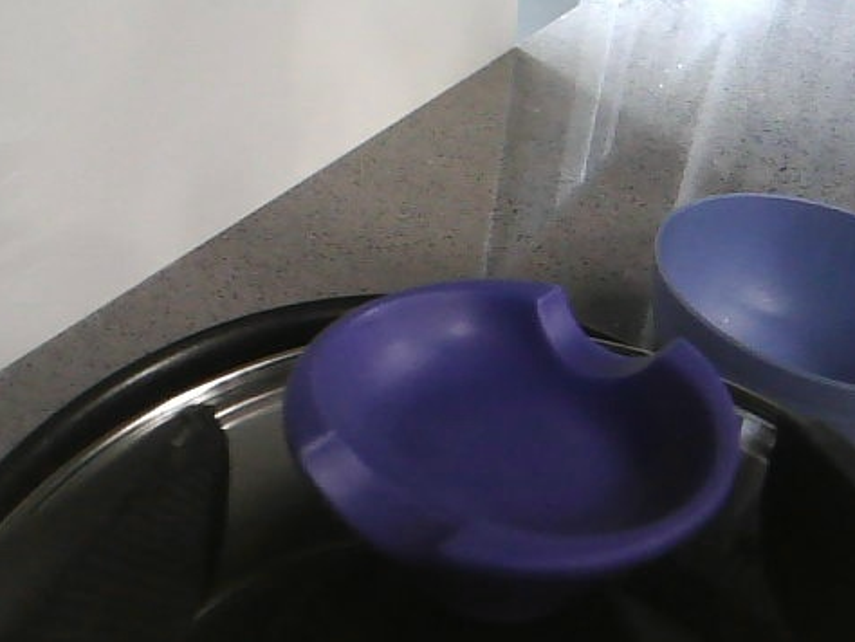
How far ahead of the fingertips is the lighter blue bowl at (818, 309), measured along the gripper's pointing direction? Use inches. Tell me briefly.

It's 12.0 inches.

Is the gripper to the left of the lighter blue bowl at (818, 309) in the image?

yes

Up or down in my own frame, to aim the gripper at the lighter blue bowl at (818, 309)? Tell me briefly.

It's down.

